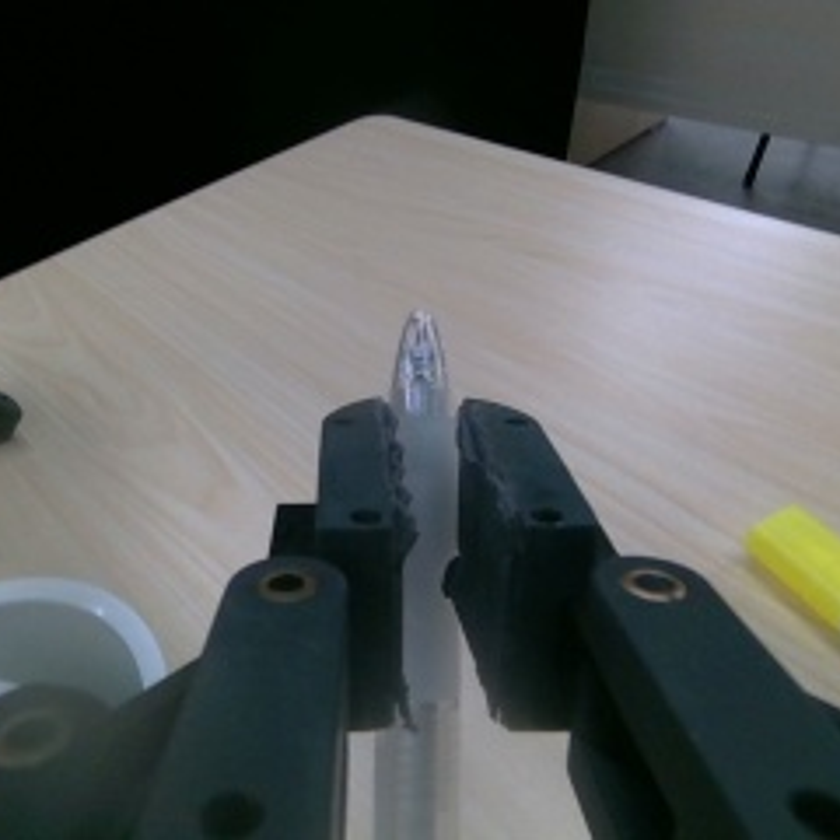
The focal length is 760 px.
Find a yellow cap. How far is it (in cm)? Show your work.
Position in the image: (796, 547)
Edge pixels: (792, 591), (839, 539)
Apparent size = sqrt((839 - 792)**2 + (591 - 539)**2) = 70 px
Physical size ~ 2.3 cm
Depth = focal length * physical size / apparent size = 760 * 2.3 / 70 = 25.0 cm
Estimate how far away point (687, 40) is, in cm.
152.6
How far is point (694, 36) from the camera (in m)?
1.51
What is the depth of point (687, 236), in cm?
43.6
